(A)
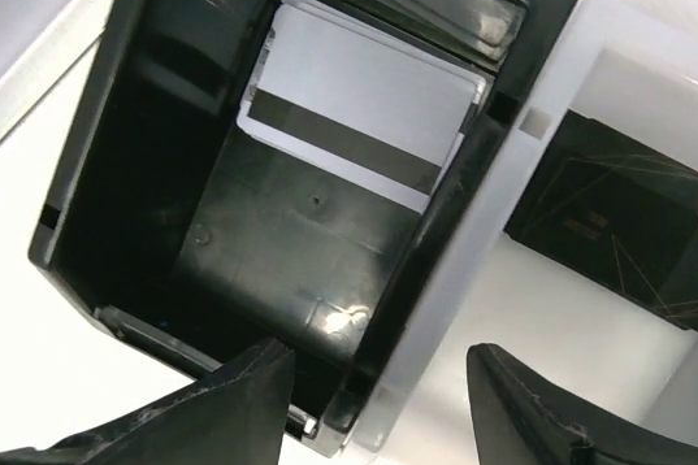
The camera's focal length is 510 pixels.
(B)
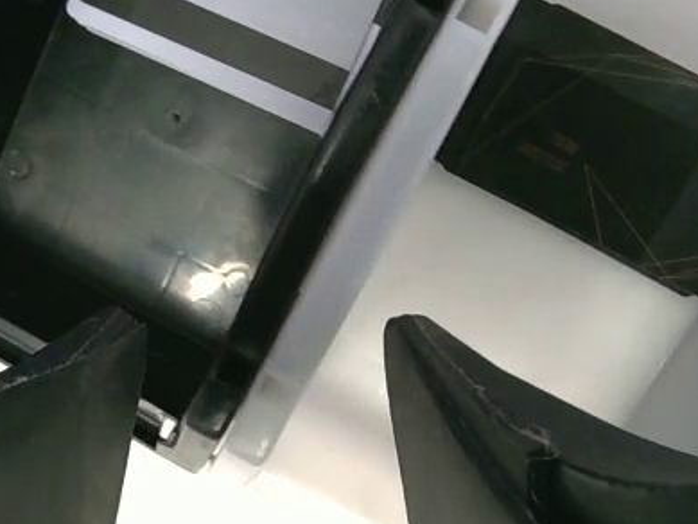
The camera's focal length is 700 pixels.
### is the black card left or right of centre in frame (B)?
right

